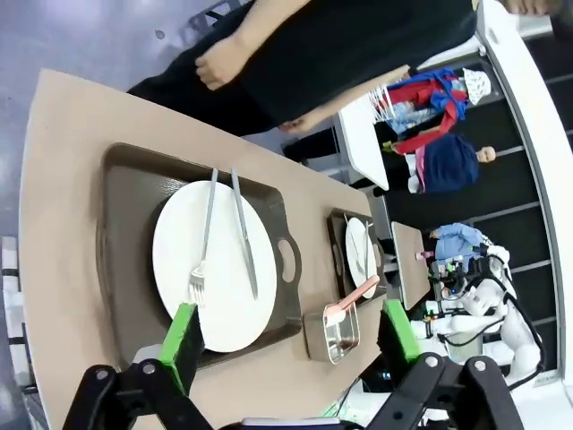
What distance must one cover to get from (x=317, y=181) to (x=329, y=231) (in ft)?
0.461

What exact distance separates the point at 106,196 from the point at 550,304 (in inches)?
130.26

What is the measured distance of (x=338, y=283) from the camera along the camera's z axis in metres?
0.847

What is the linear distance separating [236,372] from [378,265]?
0.789 metres

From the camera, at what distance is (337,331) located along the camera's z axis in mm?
774

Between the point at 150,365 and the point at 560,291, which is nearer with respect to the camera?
the point at 150,365

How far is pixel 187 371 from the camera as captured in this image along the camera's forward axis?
11.1cm

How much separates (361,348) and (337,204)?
0.435 metres

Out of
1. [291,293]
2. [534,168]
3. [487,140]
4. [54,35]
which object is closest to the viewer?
[291,293]

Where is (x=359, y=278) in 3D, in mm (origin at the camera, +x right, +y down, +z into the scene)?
(218, 172, 939)

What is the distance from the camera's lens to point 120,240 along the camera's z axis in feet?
1.173

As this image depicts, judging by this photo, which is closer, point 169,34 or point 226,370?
point 226,370

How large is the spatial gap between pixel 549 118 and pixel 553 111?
0.330 ft

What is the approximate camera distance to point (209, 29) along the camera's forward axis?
1.989 m

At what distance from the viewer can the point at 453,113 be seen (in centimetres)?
165.7

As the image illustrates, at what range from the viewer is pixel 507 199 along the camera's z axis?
8.226ft

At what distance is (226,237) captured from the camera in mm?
514

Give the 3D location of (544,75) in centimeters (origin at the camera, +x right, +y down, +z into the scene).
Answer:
(252.4, -140.7, 220.6)

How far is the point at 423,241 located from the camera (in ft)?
9.382

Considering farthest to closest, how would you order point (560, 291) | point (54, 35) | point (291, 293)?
1. point (560, 291)
2. point (54, 35)
3. point (291, 293)

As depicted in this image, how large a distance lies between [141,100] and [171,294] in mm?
282

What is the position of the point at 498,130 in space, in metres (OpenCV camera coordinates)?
(2.031, -0.858, 2.567)

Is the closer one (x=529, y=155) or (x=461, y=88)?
(x=461, y=88)
